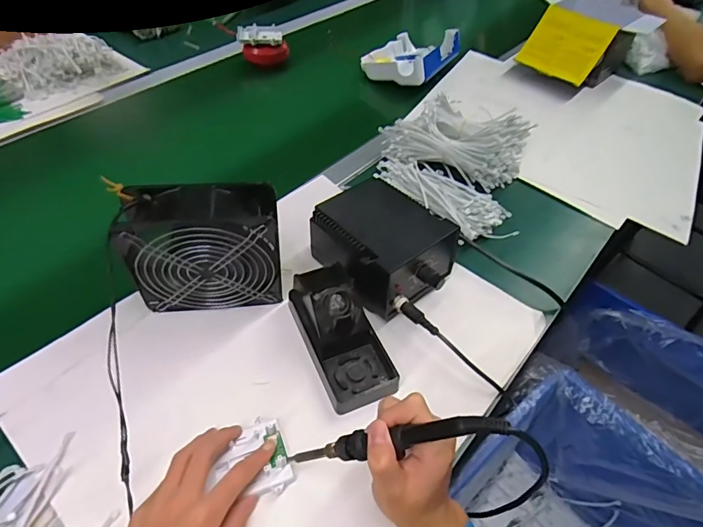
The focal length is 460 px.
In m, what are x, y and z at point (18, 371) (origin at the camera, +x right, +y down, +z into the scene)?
(-0.332, 0.108, 0.454)

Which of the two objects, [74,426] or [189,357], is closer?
[74,426]

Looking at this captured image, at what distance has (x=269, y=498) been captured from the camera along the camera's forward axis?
0.401 meters

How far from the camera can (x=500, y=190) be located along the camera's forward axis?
66.6cm

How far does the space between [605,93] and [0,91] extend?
42.32 inches

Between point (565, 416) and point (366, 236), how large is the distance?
0.428 m

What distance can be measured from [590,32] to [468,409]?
2.290 ft

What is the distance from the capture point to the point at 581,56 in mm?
812

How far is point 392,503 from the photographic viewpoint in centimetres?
34.2

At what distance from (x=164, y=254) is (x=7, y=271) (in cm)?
29.9

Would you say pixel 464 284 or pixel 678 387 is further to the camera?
pixel 678 387

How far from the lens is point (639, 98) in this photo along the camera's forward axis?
871mm

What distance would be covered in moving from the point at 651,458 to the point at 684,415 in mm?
646

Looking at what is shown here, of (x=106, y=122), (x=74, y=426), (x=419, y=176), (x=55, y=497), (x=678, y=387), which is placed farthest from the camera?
(x=678, y=387)

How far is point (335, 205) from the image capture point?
53.1 cm

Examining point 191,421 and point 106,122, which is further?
point 106,122

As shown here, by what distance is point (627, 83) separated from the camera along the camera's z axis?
0.893 meters

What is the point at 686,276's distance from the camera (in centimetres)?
134.2

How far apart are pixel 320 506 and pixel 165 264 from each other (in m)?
0.270

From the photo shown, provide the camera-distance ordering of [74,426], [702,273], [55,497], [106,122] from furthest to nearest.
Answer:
[702,273] → [106,122] → [74,426] → [55,497]

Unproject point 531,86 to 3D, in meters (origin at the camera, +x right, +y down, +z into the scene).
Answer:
(0.353, -0.347, 0.892)

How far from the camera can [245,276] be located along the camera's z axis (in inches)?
18.98

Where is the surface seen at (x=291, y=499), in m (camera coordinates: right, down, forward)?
(-0.053, 0.210, 0.406)
